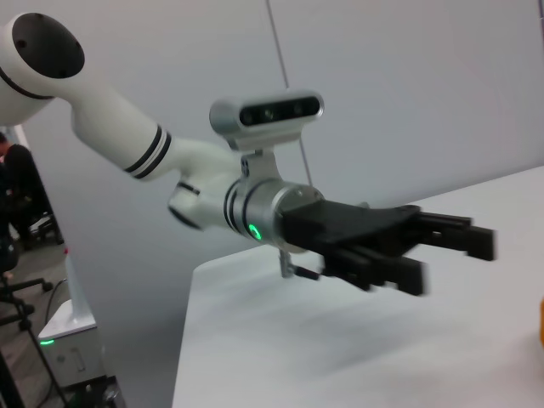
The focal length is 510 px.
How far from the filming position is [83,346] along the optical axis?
8.285ft

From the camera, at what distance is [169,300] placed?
975mm

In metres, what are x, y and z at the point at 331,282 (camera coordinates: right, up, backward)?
(0.076, -0.110, -0.732)

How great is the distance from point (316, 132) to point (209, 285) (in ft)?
1.055

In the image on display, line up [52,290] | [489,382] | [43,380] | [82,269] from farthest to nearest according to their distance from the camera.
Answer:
[52,290] → [43,380] → [82,269] → [489,382]

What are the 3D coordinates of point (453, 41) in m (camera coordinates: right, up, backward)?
(0.294, 0.275, -0.871)

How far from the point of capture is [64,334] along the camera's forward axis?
2.496m

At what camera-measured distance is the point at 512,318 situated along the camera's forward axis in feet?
1.781

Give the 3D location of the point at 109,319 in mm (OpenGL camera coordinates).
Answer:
(-317, -214, -975)

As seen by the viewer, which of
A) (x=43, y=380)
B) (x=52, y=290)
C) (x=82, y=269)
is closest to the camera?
(x=82, y=269)

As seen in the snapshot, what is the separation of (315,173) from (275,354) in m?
0.405

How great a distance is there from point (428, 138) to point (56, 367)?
2292mm

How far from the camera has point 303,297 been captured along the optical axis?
2.367 ft

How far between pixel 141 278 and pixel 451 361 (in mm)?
616

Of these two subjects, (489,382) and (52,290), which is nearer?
(489,382)

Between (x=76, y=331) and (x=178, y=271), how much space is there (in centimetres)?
178.8

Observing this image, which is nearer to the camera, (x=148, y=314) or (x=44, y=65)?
(x=44, y=65)

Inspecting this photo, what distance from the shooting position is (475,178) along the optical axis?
0.958 m

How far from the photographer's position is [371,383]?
1.659ft

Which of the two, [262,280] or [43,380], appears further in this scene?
[43,380]

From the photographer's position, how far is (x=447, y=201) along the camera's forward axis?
36.67 inches

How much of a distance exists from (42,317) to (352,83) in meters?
2.924

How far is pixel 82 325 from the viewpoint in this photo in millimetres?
2516
